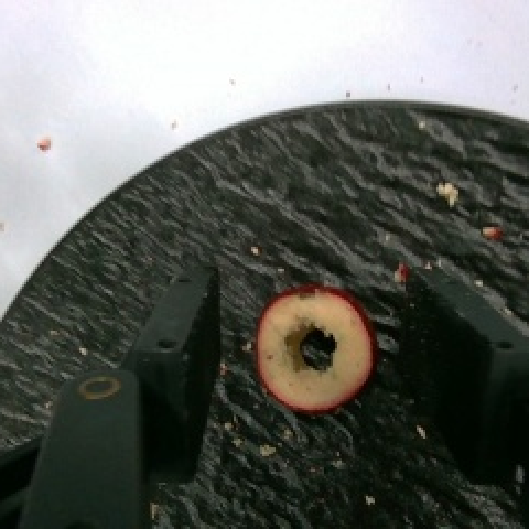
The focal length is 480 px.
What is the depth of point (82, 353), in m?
0.130
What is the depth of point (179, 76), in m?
0.161
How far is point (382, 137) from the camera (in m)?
0.119
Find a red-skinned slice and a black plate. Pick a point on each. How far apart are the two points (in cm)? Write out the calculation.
Red-skinned slice: at (307, 307), depth: about 10.9 cm
Black plate: at (307, 184), depth: about 12.5 cm
Offset across the image: about 3.1 cm
Depth offset = 12.5 - 10.9 = 1.6 cm
Total distance = sqrt(offset across the image^2 + depth offset^2) = sqrt(3.1^2 + 1.6^2) = 3.5 cm
